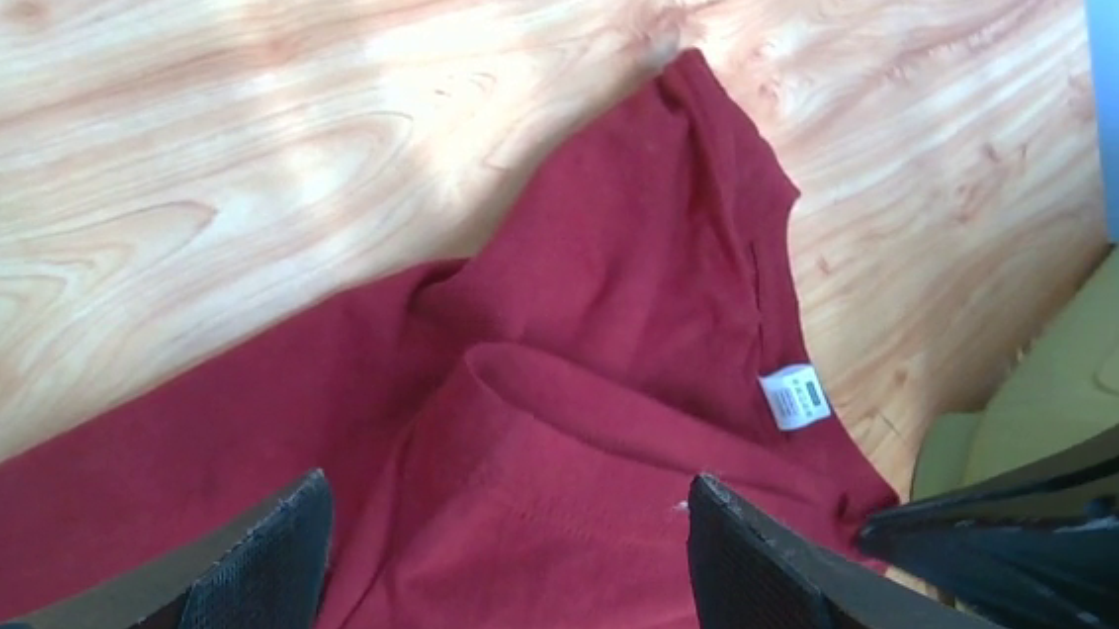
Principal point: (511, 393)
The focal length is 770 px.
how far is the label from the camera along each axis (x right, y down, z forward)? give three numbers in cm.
11.2, 0.0, 30.3
